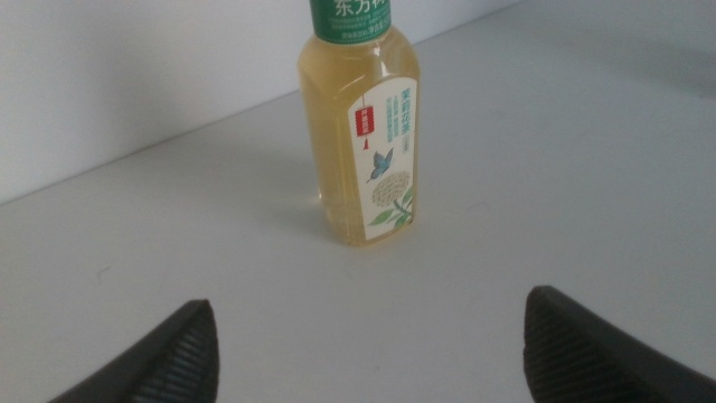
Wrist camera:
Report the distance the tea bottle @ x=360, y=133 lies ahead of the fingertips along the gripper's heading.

Approx. 17.6cm.

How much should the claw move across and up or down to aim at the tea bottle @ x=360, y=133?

0.2cm to the left and 0.7cm up should do it.

